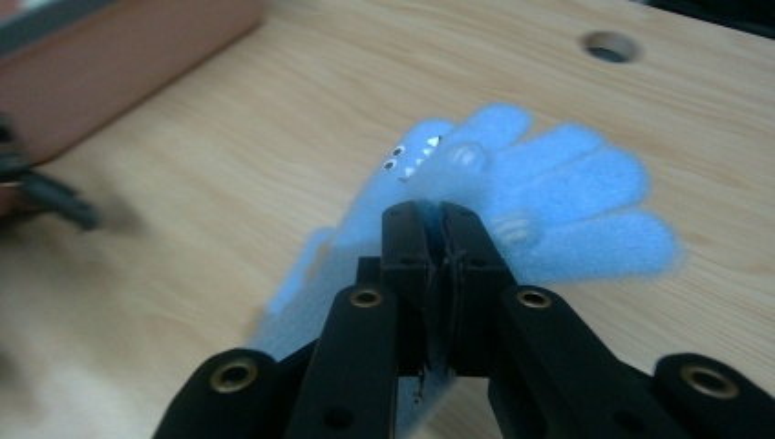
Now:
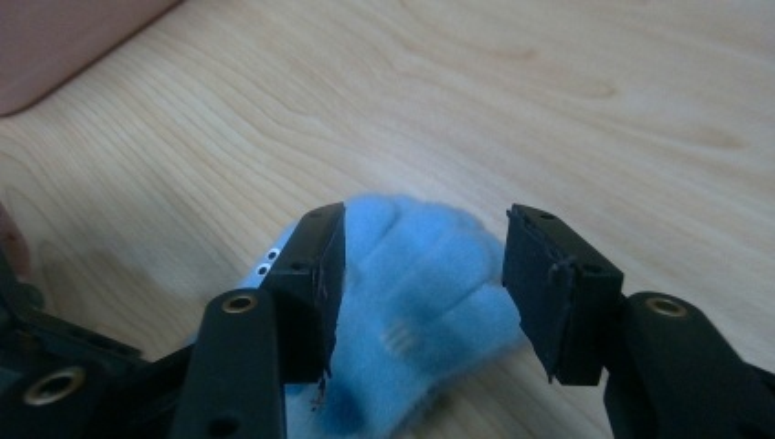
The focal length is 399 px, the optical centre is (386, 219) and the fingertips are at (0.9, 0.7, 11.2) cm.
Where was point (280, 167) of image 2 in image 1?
[284, 201]
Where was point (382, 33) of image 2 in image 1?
[346, 106]
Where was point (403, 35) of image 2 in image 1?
[361, 108]
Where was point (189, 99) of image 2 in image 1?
[200, 151]
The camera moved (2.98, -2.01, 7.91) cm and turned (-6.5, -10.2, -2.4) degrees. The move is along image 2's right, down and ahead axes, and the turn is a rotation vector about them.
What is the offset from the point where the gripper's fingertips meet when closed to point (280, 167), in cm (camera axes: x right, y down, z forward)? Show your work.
Same point in image 1: (284, 201)
Lens distortion: small
With the camera's turn undone = (284, 201) rotated by (6.5, 10.2, 2.4) degrees = (358, 154)
Disparity in x = 358 - 280 = 78 px
Pixels from centre = 358 - 386 = -28 px
Depth = (focal length * move right - pixels from centre * move ahead) / disparity = (399 * 2.98 - (-28) * 7.91) / 78 = (1189.02 - (-221.48)) / 78 = 1410.5 / 78 = 18.1 cm
Right of the camera = (x - centre x) * depth / focal length = (280 - 386) * 18.1 / 399 = -4.8 cm
Down from the camera = (y - centre y) * depth / focal length = (167 - 219) * 18.1 / 399 = -2.4 cm
From the fingertips = (right, down, depth) - fingertips = (-4.8, -2.4, 18.1) - (0.9, 0.7, 11.2) = (-5.7, -3.1, 6.9) cm
Between the fingers? no
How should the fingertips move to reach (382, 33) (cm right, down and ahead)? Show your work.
Same point in image 1: (346, 106)
Lens distortion: small
With the camera's turn undone = (346, 106) rotated by (6.5, 10.2, 2.4) degrees = (423, 55)
Disparity in x = 423 - 382 = 41 px
Pixels from centre = 423 - 386 = 37 px
Depth = (focal length * move right - pixels from centre * move ahead) / disparity = (399 * 2.98 - 37 * 7.91) / 41 = (1189.02 - 292.67) / 41 = 896.35 / 41 = 21.9 cm
Right of the camera = (x - centre x) * depth / focal length = (382 - 386) * 21.9 / 399 = -0.2 cm
Down from the camera = (y - centre y) * depth / focal length = (33 - 219) * 21.9 / 399 = -10.2 cm
From the fingertips = (right, down, depth) - fingertips = (-0.2, -10.2, 21.9) - (0.9, 0.7, 11.2) = (-1.1, -10.9, 10.7) cm
Between the fingers? no
